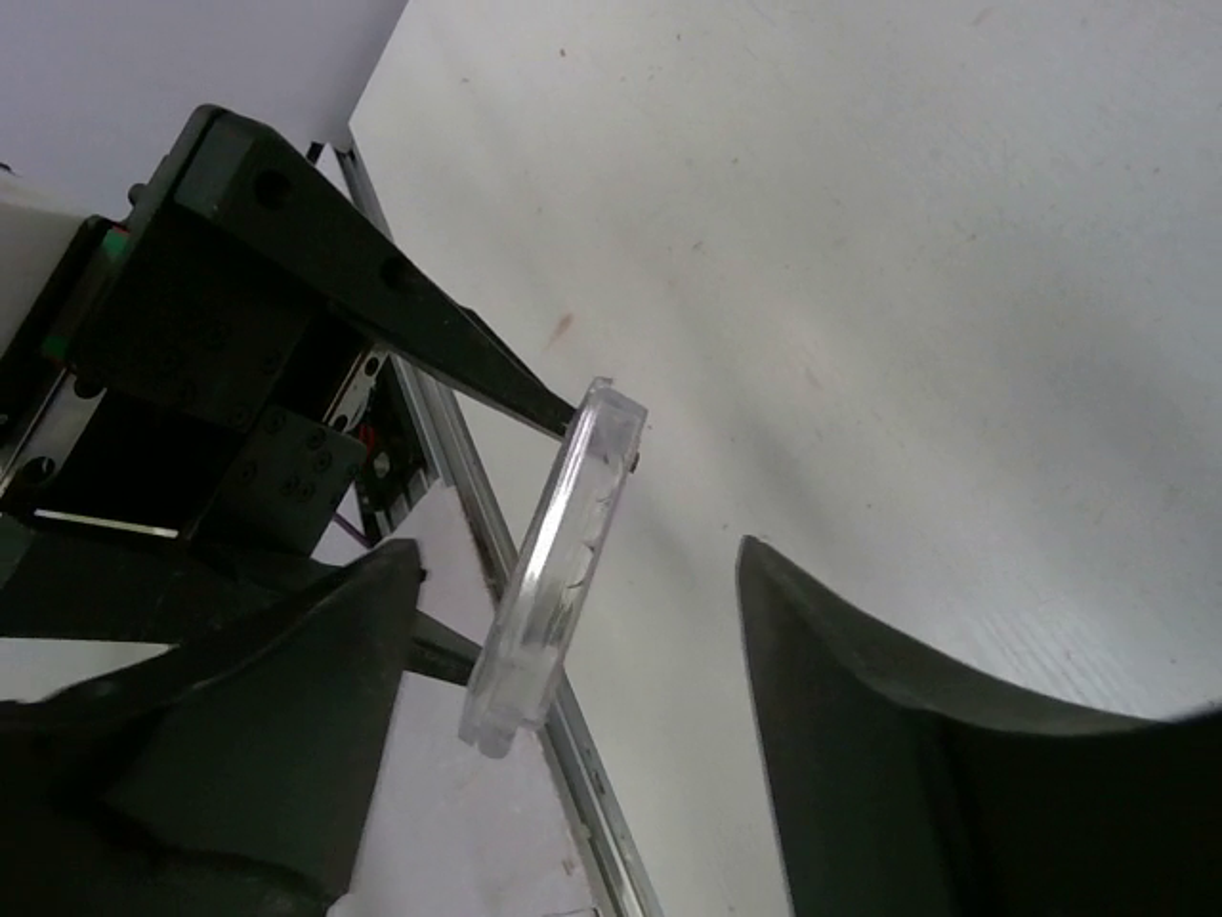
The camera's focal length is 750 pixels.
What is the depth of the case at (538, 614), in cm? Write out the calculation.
Physical size ≈ 6.5 cm
Endpoints: (489, 753), (618, 391)
Size in pixels = √((618 − 489)² + (753 − 391)²) = 384 px
Depth = focal length × physical size / size in pixels = 750 × 6.5 / 384 = 12.7 cm
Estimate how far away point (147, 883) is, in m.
0.065
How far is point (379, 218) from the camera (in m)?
0.647
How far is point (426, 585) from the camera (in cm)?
52.6
